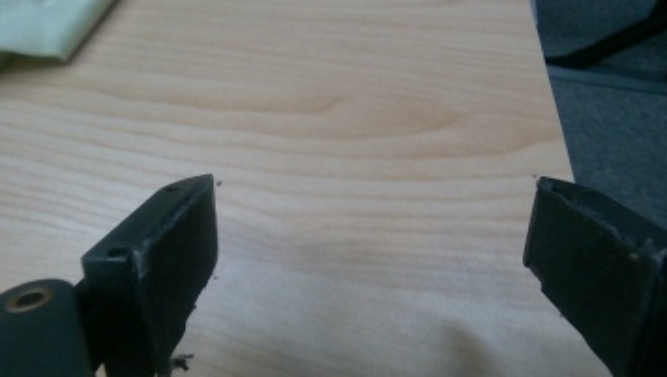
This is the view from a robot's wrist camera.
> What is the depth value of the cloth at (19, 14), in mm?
The cloth at (19, 14) sits about 210 millimetres away.
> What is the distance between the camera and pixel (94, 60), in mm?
198 millimetres or so.
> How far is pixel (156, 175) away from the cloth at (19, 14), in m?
~0.142 metres
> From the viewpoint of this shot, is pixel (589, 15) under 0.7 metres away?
no
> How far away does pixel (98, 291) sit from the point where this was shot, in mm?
That's 64 millimetres.
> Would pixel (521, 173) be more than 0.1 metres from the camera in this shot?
yes
